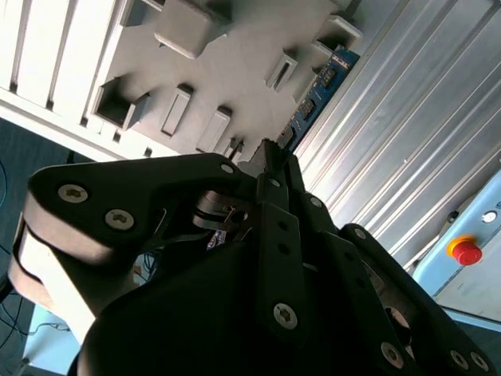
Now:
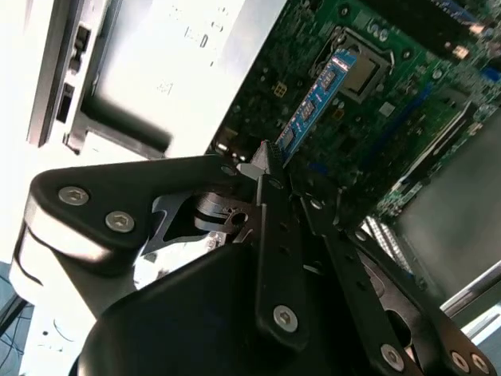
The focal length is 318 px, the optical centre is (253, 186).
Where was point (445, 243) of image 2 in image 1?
out of view
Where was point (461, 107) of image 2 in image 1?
out of view
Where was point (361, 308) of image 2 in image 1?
on the gripper
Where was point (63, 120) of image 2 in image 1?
out of view
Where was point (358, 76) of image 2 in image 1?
out of view
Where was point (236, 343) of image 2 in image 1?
on the gripper
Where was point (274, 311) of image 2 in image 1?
on the gripper
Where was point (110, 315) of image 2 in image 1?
on the gripper
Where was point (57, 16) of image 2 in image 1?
out of view
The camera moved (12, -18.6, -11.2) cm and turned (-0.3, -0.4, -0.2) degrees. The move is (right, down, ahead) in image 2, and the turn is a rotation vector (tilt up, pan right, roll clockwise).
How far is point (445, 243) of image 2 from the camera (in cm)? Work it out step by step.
Match in image 1: out of view, so can't triangulate
Estimated depth ≈ 32.0 cm
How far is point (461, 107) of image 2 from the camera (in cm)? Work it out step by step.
Match in image 1: out of view, so can't triangulate
Estimated depth ≈ 26.6 cm
